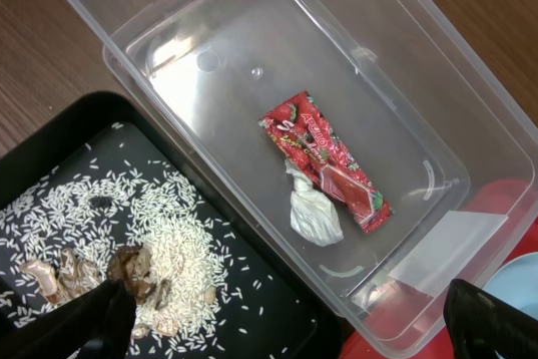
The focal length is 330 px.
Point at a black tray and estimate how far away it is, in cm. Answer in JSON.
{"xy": [306, 331], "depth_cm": 28.0}
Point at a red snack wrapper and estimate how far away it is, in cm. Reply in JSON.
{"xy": [297, 126], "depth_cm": 28.1}
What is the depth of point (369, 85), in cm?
31.9
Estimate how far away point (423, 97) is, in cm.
29.7
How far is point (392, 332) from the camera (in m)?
0.202
